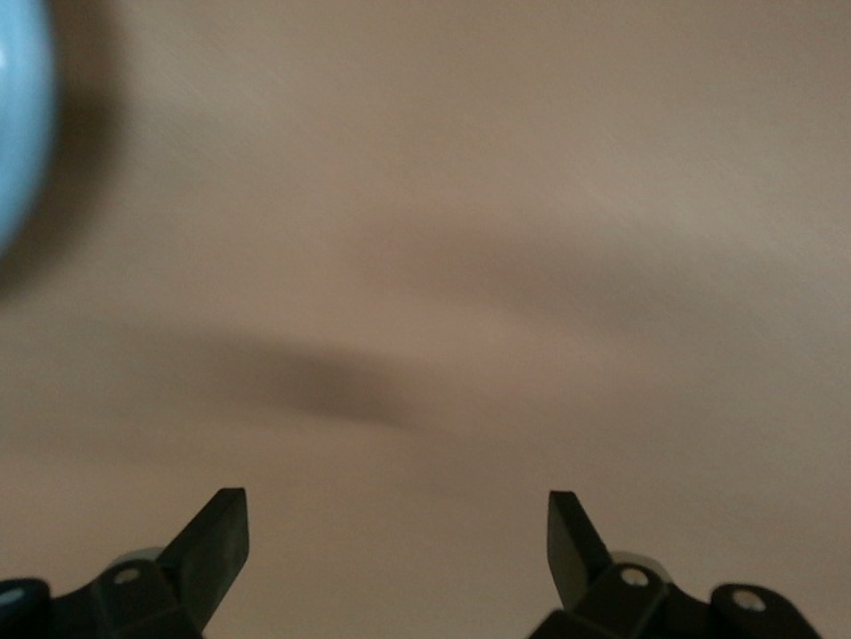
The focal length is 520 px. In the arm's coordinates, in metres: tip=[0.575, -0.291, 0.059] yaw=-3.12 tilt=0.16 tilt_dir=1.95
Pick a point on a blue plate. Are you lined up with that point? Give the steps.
Blue plate: at (28, 83)
Where the gripper would land: (397, 433)
Offset right in the picture ≈ -0.109 m
Offset up in the picture ≈ 0.137 m
Picture right, in the arm's axes = (cos(yaw), sin(yaw)) = (cos(-3.12), sin(-3.12)) = (-1.000, -0.022)
Picture up, in the arm's axes = (-sin(yaw), cos(yaw)) = (0.022, -1.000)
Move = offset right × picture right + offset up × picture up = -0.109 × (-1.000, -0.022) + 0.137 × (0.022, -1.000) = (0.112, -0.135) m
New position = tip + move = (0.575, -0.291) + (0.112, -0.135) = (0.687, -0.426) m
Length of the move = √(0.112² + (-0.135)²) = 0.175 m
Lined up (within 0.02 m)? 0.175 ≥ 0.02, so no
